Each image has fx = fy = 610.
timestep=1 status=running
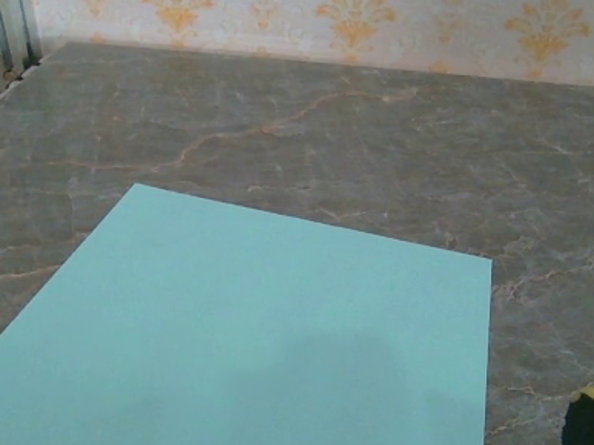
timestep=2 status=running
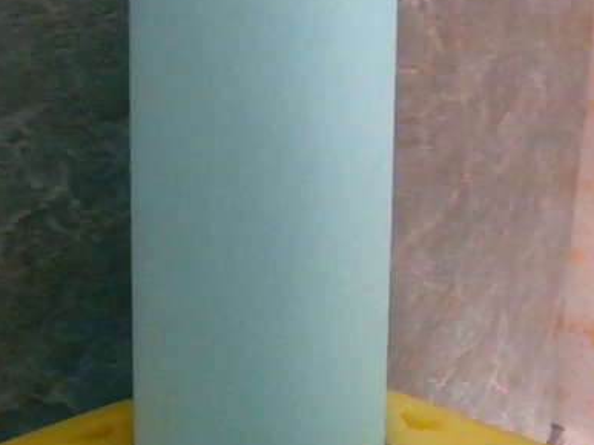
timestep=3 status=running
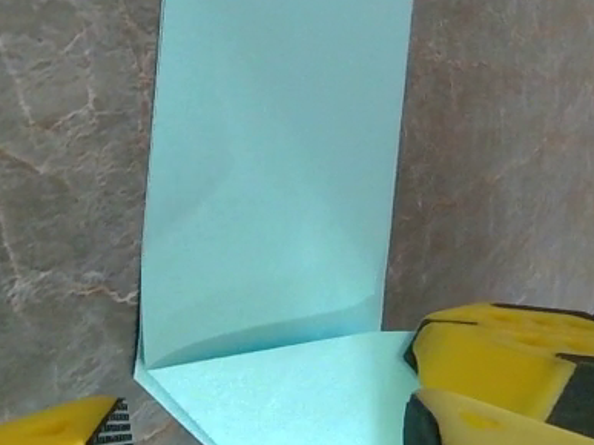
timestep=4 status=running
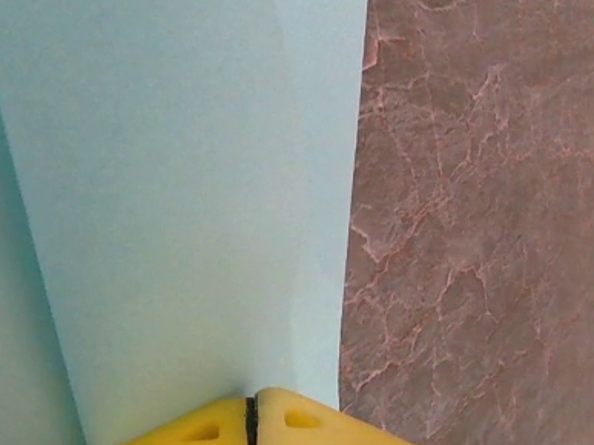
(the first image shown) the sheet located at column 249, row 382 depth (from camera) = 23.1 centimetres
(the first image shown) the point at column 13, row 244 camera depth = 28.8 centimetres
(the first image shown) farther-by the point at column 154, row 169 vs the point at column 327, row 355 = 10.2 centimetres
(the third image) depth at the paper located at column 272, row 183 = 15.0 centimetres
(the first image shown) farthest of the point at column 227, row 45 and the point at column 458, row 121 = the point at column 227, row 45
